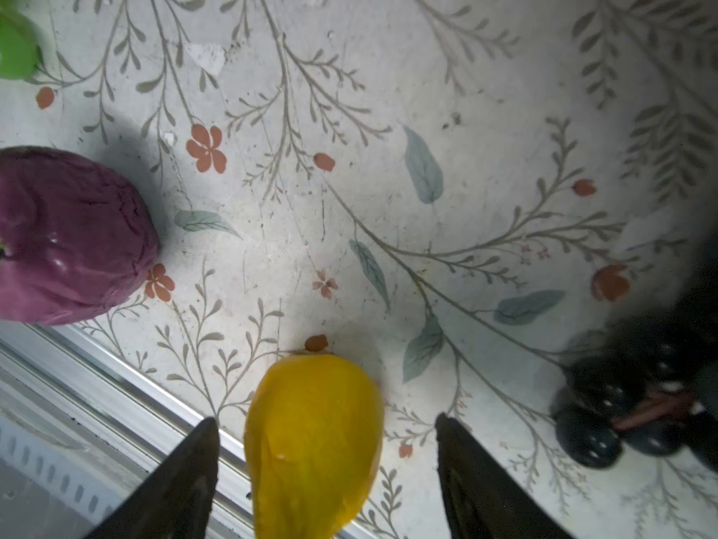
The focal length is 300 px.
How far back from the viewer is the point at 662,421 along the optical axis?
0.339 feet

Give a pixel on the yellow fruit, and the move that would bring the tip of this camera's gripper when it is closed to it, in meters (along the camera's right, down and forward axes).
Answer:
(315,439), offset (-0.005, -0.001, -0.005)

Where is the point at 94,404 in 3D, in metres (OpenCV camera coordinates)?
(-0.152, 0.073, 0.161)

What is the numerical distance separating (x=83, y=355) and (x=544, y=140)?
233 mm

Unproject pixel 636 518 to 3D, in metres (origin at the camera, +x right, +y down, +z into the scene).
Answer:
(0.112, 0.094, 0.136)

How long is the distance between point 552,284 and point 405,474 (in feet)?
0.332

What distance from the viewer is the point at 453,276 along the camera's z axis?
0.391 ft

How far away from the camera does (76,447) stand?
17.1 cm

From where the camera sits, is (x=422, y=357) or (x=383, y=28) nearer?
(x=383, y=28)

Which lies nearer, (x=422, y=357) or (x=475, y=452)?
(x=475, y=452)

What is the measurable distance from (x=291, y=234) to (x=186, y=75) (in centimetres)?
7.0

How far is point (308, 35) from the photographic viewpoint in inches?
4.07

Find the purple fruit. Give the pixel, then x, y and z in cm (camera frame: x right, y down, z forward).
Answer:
(50, 234), at (-9.5, -1.0, 8.5)

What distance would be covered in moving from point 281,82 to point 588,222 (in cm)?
11.6

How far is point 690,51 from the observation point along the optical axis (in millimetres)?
96

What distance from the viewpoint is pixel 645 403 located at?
10.6cm

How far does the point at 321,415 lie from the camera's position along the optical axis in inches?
3.73

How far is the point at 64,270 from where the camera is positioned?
85mm

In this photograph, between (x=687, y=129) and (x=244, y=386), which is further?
(x=244, y=386)
